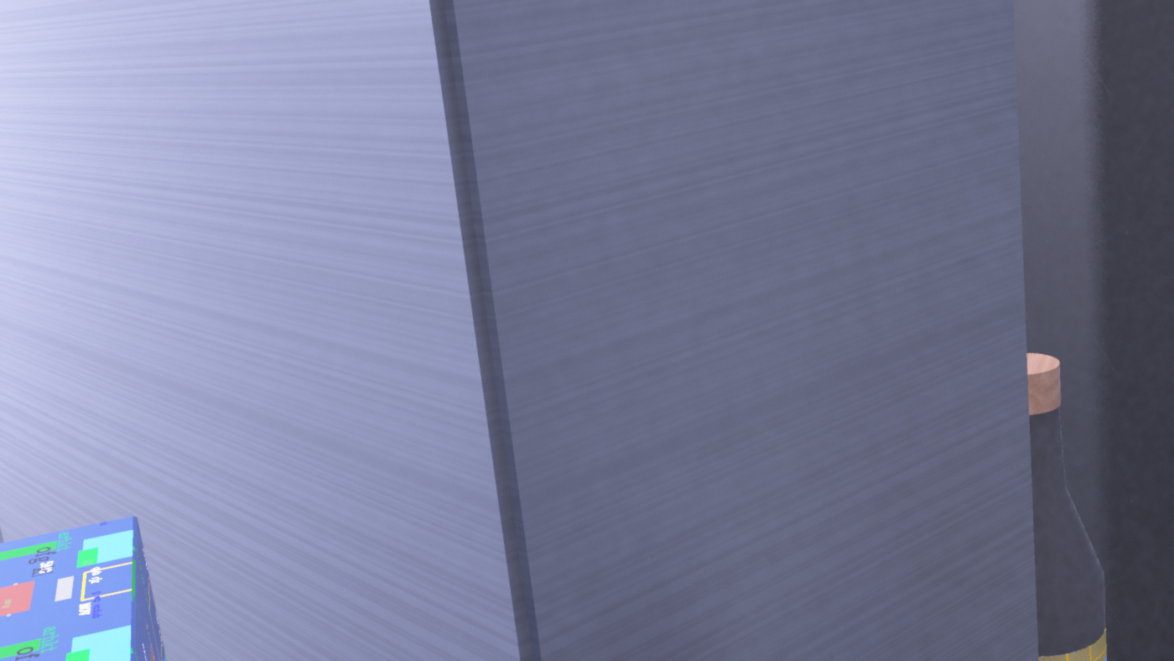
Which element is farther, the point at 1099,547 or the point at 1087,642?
the point at 1099,547

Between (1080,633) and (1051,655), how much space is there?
0.049 feet

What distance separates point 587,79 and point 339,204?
6.8cm

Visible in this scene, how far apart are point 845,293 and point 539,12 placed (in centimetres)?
12.0

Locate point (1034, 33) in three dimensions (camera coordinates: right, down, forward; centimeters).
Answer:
(27.9, -18.5, 90.1)

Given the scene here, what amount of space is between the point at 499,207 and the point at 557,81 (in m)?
0.030

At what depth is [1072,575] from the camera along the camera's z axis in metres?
0.587

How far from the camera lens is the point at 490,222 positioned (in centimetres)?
30.0

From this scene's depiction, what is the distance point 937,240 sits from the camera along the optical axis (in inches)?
15.61

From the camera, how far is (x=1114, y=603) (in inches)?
37.86

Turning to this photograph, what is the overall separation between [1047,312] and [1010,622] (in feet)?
1.768

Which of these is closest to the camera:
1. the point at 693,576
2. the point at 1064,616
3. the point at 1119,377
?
the point at 693,576

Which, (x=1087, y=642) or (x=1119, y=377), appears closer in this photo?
(x=1087, y=642)

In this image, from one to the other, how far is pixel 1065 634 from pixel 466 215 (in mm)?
391

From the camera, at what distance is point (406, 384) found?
1.095 feet

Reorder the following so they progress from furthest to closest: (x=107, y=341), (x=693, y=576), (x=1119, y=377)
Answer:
(x=1119, y=377) → (x=107, y=341) → (x=693, y=576)

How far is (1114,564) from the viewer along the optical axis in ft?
3.130

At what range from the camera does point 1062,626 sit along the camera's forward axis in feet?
1.925

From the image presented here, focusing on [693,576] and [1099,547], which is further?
[1099,547]

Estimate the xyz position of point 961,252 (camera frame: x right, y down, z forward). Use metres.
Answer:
(0.105, -0.022, 0.404)

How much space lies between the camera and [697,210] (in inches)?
13.29

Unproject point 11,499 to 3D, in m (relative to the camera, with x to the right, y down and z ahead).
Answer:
(-0.249, 0.073, 0.625)

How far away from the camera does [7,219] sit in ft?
1.747
